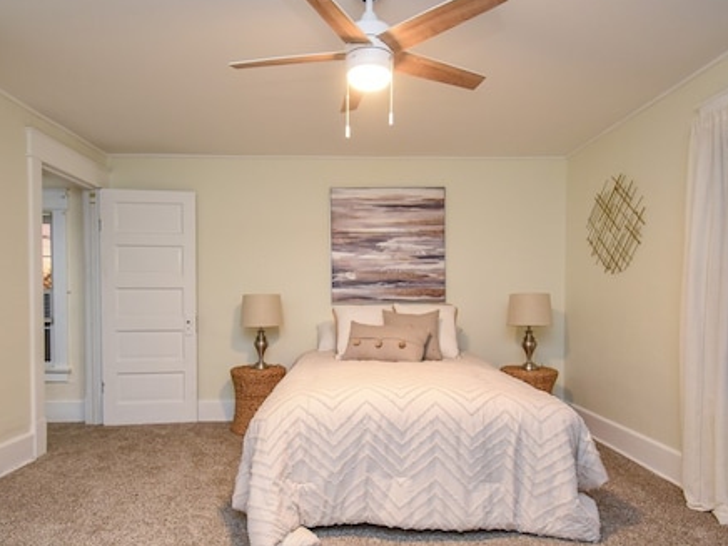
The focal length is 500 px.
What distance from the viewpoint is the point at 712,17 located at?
2.24m

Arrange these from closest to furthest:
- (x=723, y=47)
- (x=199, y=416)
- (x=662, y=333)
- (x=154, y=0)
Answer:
(x=154, y=0), (x=723, y=47), (x=662, y=333), (x=199, y=416)

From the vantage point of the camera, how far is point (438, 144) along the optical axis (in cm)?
409

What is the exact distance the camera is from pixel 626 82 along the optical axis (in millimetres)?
2903

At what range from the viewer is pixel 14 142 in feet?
10.2

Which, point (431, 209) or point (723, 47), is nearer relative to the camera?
point (723, 47)

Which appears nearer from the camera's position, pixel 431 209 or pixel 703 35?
pixel 703 35

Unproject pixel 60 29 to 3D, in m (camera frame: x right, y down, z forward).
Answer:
(-1.39, -1.12, 2.31)

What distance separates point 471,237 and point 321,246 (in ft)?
4.40

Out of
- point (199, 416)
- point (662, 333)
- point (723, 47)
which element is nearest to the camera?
point (723, 47)

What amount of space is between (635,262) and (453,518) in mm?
2162

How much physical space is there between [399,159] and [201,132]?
5.52ft

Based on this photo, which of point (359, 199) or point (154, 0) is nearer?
point (154, 0)

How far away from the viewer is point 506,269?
175 inches

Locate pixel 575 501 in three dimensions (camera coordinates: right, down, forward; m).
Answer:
(0.91, 0.99, 2.12)

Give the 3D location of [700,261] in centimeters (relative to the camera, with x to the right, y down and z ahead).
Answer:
(171, -6, 255)

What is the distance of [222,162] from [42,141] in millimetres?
1377

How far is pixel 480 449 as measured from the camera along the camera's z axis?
2.21 meters

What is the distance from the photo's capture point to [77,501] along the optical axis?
255 cm

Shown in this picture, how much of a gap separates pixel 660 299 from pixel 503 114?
1.55 metres

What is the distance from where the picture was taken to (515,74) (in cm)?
279

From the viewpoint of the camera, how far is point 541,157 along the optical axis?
14.7 ft

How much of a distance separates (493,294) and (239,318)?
2.26 metres
